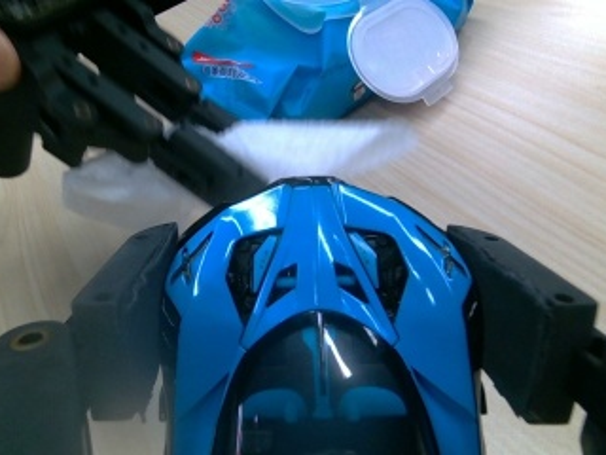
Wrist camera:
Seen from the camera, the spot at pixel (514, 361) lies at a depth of 7.6 cm.
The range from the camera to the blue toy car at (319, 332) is 6.9 cm.
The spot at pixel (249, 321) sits 7.0 cm from the camera.
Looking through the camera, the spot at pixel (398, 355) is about 6.9 cm away.
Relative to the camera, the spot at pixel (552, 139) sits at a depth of 23.9 cm.
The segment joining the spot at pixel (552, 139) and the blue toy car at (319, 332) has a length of 22.8 cm.
